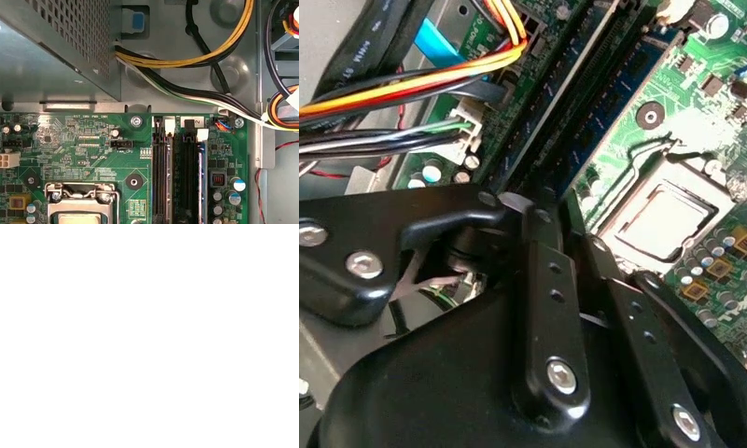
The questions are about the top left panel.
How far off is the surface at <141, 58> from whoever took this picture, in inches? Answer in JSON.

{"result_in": 6.4}

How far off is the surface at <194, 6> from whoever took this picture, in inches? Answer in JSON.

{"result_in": 7.6}

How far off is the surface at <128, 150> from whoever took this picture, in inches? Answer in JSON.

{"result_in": 7.0}

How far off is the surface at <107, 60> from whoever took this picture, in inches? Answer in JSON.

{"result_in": 5.8}

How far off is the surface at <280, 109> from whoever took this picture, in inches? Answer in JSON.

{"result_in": 5.8}

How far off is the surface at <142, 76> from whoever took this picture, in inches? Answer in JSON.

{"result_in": 6.8}

